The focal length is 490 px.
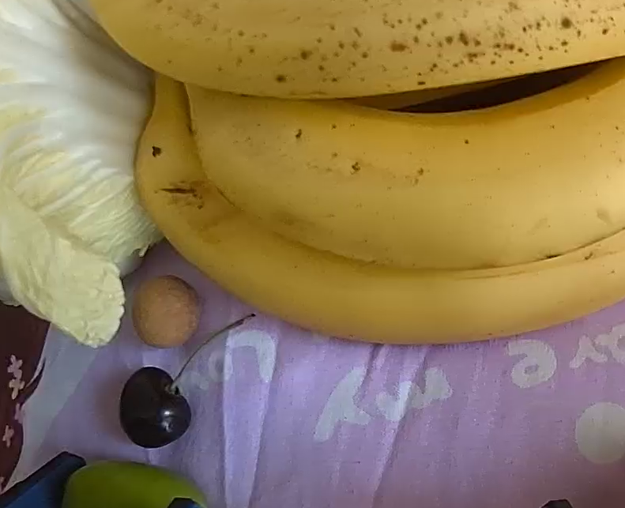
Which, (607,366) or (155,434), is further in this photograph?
(155,434)

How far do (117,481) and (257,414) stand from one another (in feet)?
0.17

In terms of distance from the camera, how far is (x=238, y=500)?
0.426 ft

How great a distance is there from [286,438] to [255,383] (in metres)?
0.02

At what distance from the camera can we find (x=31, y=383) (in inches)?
6.94

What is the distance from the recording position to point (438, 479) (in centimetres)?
11.6

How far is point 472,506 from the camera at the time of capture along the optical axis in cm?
11.0

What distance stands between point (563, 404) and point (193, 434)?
4.35 inches

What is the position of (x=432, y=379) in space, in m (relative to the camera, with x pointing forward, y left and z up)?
(0.127, -0.033, -0.034)

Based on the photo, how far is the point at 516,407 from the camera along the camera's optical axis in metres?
0.12

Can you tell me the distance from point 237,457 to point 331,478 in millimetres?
30

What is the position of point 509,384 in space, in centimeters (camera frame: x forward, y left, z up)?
(12.1, -5.3, -3.4)

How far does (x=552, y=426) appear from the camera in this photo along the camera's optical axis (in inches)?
4.41

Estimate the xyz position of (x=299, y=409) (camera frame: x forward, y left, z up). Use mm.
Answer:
(134, 4, -44)

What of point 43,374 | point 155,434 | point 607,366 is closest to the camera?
point 607,366

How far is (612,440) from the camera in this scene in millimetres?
104

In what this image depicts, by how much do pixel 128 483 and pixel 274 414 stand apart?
52 millimetres

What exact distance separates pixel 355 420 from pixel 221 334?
5.0 cm

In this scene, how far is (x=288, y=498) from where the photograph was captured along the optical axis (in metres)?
0.13

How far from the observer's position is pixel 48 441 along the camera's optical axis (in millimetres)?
164

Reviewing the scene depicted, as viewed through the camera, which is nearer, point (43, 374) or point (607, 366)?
point (607, 366)

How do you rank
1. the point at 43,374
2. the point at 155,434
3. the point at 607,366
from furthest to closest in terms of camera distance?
the point at 43,374 > the point at 155,434 > the point at 607,366
